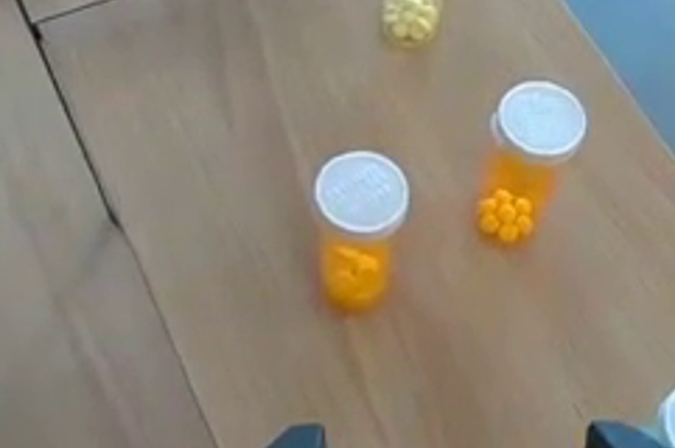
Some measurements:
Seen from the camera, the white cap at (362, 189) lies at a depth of twenty-five centimetres.
